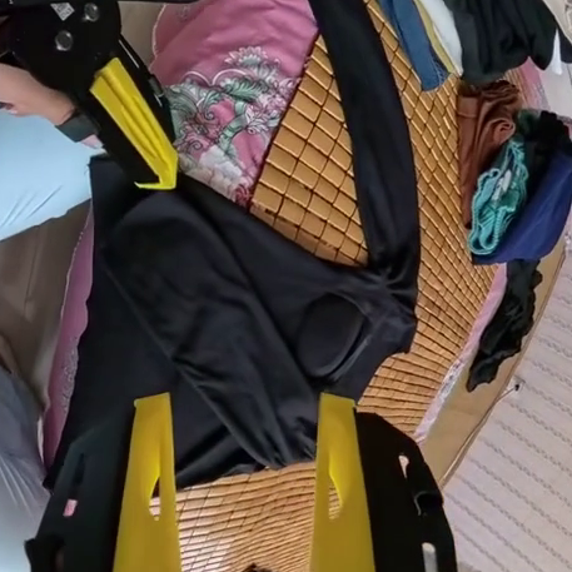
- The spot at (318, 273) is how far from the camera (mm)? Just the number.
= 464
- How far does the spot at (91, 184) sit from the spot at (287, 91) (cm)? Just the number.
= 23.5
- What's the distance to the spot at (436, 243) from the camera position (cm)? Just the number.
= 68.6
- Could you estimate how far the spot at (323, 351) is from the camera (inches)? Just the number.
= 20.0
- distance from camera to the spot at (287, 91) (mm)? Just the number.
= 391
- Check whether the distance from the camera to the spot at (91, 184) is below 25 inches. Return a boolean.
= true
